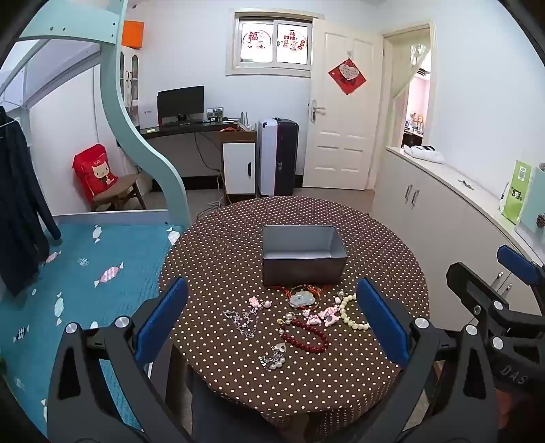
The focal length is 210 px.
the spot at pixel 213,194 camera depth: 2.24 m
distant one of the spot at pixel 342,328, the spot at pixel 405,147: the spot at pixel 405,147
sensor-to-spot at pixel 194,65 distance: 1.65 m
